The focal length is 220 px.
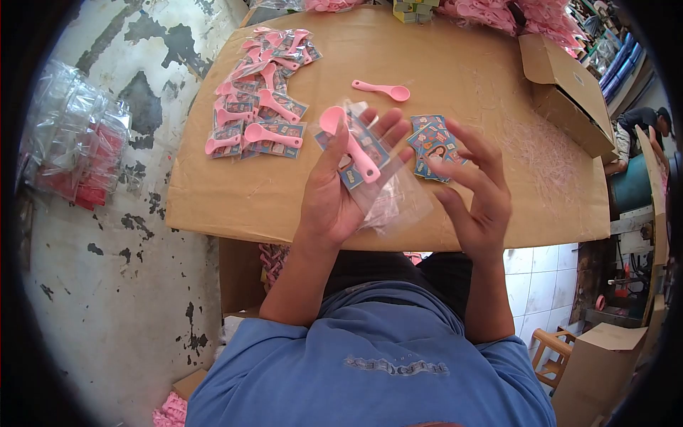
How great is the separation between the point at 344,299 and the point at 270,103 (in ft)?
1.375

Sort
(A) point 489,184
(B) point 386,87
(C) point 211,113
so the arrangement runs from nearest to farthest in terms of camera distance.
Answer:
(A) point 489,184, (B) point 386,87, (C) point 211,113

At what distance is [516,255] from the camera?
108.3 centimetres

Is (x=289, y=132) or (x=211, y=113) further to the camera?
(x=211, y=113)

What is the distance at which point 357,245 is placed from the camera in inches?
13.32

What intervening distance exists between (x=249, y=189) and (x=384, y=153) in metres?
0.260

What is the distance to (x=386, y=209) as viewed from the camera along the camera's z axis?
320 millimetres

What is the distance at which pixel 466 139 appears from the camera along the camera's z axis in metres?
0.179

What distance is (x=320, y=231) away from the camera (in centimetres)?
24.7

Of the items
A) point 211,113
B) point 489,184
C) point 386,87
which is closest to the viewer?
point 489,184

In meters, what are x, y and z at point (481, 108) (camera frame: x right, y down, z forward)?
(0.262, -0.198, 0.344)

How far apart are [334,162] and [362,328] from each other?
24.1 centimetres

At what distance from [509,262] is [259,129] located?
145.0 cm

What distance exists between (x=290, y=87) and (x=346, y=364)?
0.493 meters

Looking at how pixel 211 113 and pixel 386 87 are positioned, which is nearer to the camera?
pixel 386 87

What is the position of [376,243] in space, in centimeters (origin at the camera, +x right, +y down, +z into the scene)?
(4.1, 5.5, 33.5)

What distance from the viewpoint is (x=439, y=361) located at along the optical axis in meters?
0.211

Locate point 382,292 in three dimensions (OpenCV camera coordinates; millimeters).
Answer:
(63, 163, 397)

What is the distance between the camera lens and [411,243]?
33.0 centimetres

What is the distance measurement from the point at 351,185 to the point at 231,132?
11.97 inches

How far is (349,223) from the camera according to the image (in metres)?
0.254

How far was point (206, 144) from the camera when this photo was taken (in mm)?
392
